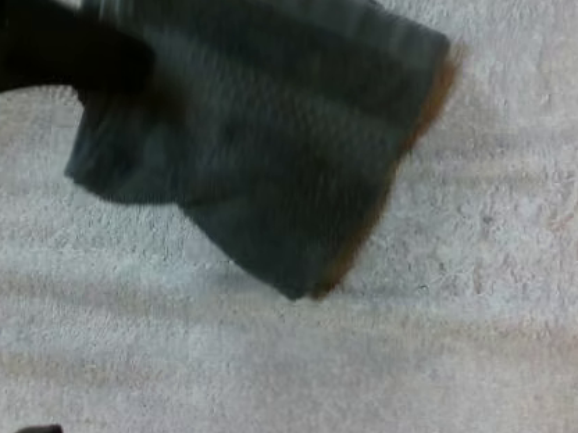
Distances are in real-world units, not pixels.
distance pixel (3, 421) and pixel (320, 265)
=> 21.3 cm
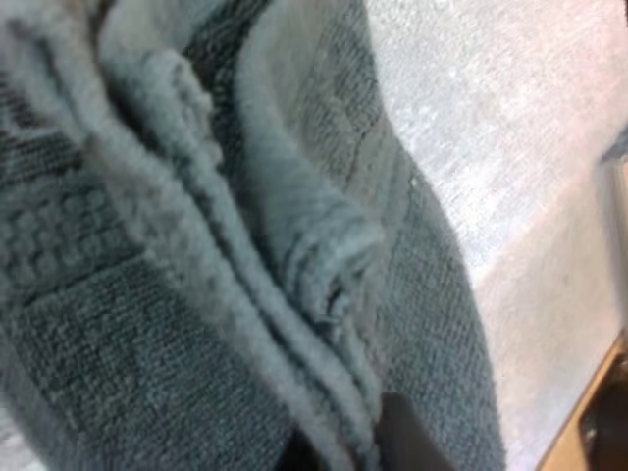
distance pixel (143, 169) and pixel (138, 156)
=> 0.2 cm
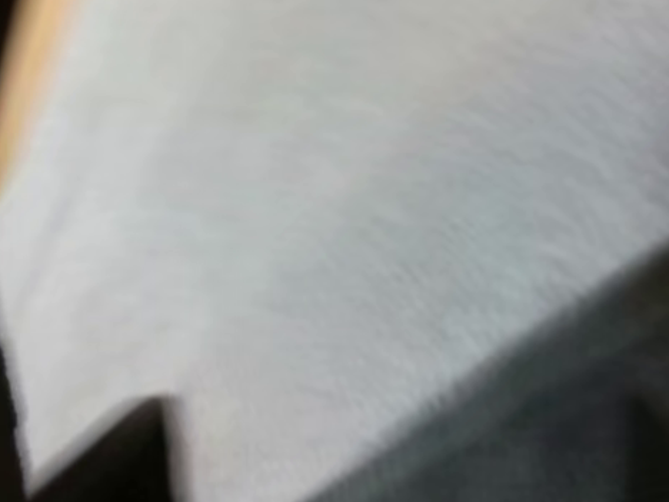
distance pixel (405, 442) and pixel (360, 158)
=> 9.9 cm
